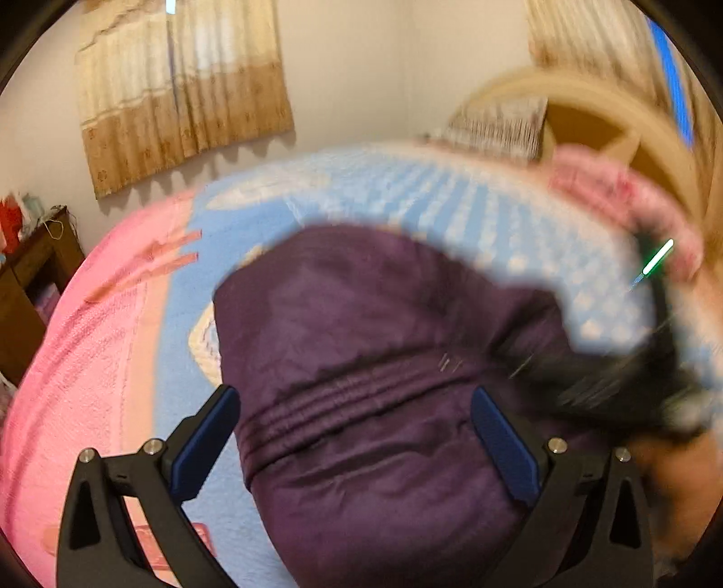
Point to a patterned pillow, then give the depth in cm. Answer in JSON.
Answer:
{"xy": [497, 127], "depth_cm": 96.9}

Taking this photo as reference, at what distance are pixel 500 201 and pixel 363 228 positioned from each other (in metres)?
0.491

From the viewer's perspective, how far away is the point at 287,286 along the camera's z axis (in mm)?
215

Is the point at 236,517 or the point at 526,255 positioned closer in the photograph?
the point at 236,517

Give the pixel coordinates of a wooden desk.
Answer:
[27,281]

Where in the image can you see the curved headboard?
(610, 113)

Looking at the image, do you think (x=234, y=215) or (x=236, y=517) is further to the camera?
(x=234, y=215)

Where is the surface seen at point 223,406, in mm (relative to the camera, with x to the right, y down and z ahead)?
(-50, 38, 95)

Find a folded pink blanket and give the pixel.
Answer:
(624, 195)

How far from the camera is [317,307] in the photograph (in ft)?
0.667

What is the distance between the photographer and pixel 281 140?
156.5cm

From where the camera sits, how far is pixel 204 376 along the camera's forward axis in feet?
0.816

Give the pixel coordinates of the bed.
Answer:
(113,339)

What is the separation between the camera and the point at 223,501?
154 millimetres

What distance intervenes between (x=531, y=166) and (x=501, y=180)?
1.155ft

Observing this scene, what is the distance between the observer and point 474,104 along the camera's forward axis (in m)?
1.082

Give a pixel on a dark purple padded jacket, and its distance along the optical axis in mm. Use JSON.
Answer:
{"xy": [362, 339], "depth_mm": 186}

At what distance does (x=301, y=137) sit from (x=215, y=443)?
196.2cm

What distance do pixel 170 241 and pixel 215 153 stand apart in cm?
131.7

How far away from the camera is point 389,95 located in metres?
1.626

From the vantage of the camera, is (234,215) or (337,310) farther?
(234,215)

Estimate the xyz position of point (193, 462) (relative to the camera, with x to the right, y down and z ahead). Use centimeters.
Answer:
(-5.1, 4.9, 6.8)

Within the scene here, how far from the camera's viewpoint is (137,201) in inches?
52.34
